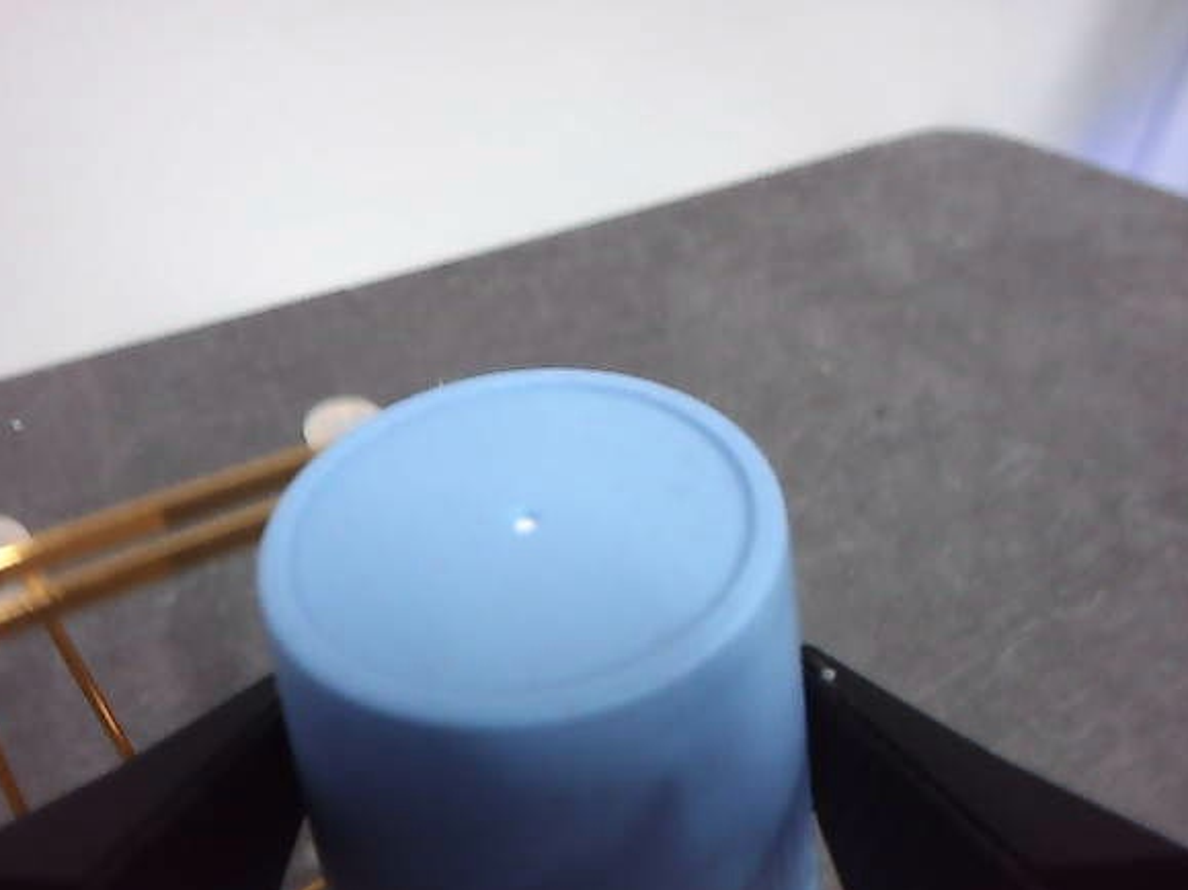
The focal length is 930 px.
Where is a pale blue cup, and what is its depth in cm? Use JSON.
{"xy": [530, 603], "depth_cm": 8.7}
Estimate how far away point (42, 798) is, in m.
0.320
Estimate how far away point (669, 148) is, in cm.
66.0
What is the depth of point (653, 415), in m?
0.105
